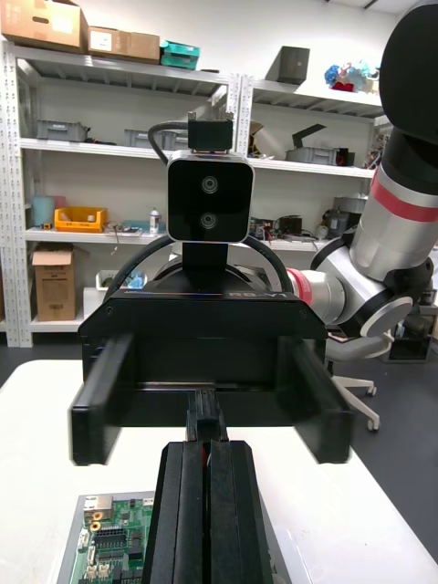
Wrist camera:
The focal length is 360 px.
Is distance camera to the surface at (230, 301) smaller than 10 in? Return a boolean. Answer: true
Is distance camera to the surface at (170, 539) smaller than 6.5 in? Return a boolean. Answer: true
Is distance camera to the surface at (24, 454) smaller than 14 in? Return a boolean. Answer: false
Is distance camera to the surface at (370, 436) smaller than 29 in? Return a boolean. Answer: false
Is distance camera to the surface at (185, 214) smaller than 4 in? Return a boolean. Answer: false
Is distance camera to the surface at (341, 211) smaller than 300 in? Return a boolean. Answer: true
